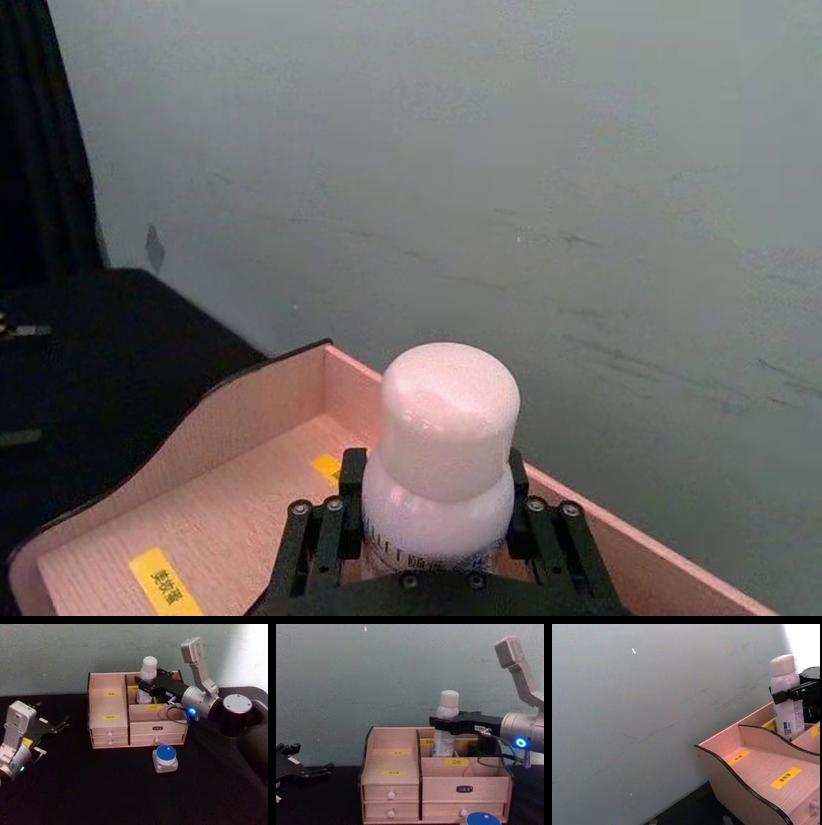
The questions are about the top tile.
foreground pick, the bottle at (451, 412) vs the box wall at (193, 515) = The bottle.
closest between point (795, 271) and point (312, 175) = Point (795, 271).
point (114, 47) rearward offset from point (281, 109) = 19.0 centimetres.
